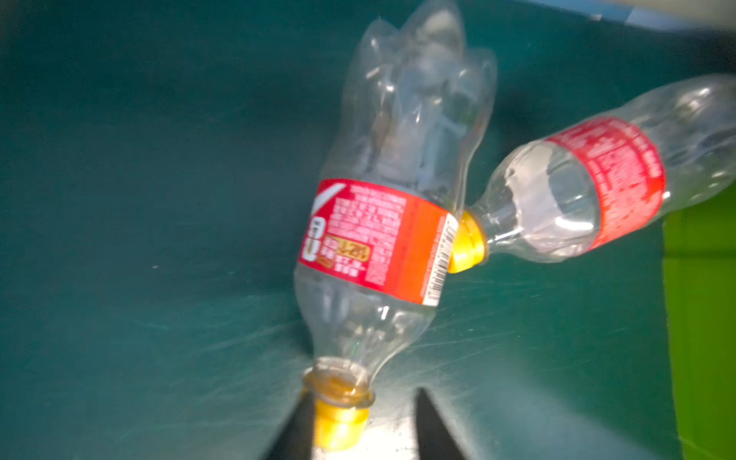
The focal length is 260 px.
Query: Give the coordinates of the bottle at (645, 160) relative to where the fingertips meet when the gripper is closed, in mm, camera axes x forward, y right, z down.
Result: [19, 124, -85]
